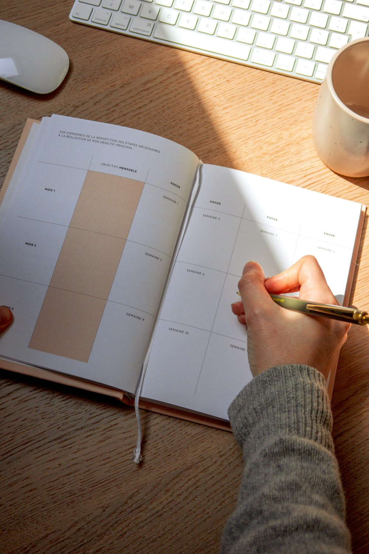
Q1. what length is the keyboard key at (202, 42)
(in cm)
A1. around 9.1cm

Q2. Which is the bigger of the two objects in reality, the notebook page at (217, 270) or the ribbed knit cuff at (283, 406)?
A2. The notebook page is bigger.

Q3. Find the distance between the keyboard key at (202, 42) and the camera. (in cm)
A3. It's about 57.7cm away.

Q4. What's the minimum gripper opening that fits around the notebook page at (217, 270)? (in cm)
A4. That'd be about 14.4cm.

